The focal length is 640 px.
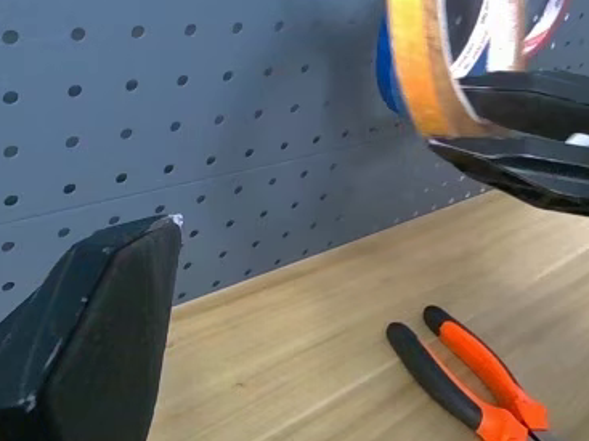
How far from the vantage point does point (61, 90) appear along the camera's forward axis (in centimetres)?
24.7

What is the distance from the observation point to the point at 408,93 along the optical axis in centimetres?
18.8

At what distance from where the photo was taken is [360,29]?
0.324 meters

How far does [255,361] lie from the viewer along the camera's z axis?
35.5cm

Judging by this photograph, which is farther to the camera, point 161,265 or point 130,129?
point 130,129

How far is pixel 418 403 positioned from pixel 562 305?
0.163m

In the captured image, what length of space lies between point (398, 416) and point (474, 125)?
20.0 cm

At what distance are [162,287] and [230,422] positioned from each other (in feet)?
0.789

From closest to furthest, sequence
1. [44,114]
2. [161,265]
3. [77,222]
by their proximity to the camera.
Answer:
[161,265] < [44,114] < [77,222]

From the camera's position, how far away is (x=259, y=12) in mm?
278

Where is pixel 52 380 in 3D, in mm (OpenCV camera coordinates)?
(-24, 16, 66)

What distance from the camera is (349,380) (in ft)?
1.178

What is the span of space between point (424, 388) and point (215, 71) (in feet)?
0.696

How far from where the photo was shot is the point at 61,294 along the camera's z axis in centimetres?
7.5

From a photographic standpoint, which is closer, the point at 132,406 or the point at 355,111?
the point at 132,406

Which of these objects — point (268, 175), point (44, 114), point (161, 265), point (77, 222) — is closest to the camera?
point (161, 265)

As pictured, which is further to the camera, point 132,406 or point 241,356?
point 241,356

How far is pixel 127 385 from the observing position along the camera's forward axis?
82 mm

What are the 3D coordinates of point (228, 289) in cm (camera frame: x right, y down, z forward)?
(-3.9, 4.1, 39.1)

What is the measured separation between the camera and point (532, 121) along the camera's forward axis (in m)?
0.207

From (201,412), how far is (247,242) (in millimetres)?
101

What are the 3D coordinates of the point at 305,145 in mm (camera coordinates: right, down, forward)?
(7, -43, 356)

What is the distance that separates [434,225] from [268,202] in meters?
0.179
